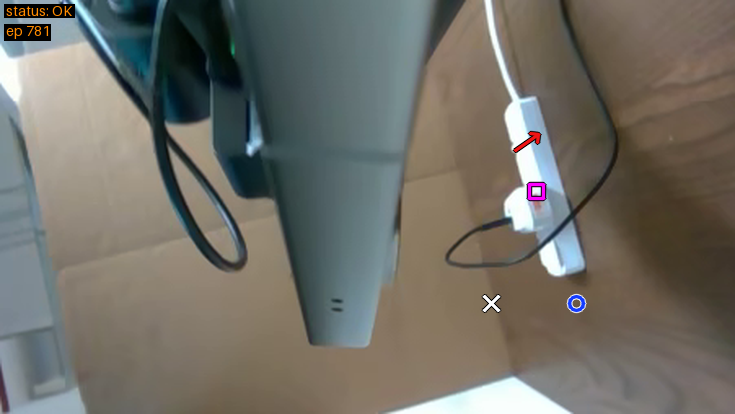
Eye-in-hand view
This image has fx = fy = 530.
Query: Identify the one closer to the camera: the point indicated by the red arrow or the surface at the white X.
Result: the point indicated by the red arrow
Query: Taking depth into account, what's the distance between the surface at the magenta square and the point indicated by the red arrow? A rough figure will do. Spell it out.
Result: seven centimetres
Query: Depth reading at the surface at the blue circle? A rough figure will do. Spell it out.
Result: sixty-three centimetres
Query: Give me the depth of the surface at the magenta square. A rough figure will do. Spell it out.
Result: fifty-seven centimetres
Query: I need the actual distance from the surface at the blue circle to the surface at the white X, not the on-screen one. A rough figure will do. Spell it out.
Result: thirty-seven centimetres
